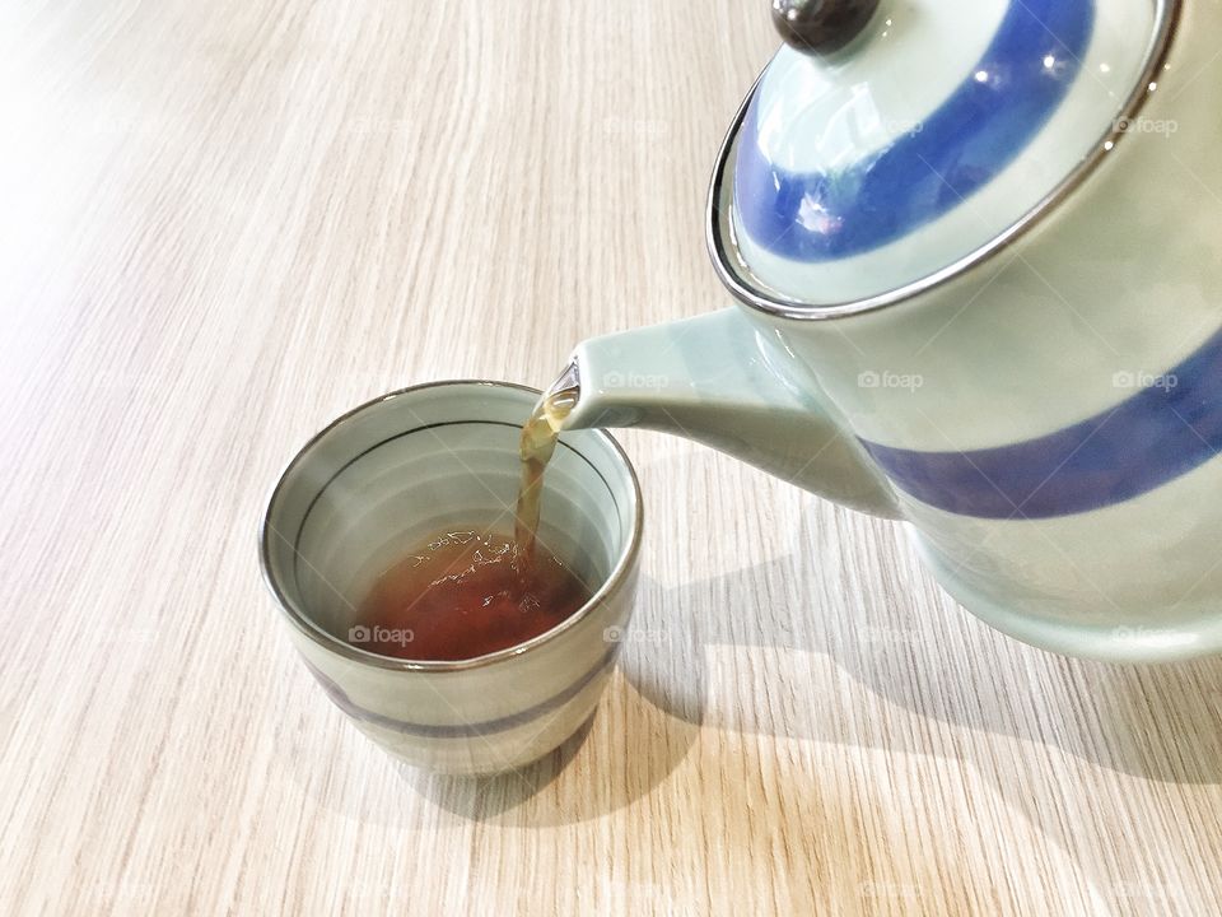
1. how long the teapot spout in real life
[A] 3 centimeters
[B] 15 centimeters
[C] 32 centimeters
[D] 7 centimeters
D
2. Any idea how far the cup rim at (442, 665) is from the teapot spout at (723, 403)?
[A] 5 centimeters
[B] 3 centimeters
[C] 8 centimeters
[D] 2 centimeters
C
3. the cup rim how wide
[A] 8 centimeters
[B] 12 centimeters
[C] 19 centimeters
A
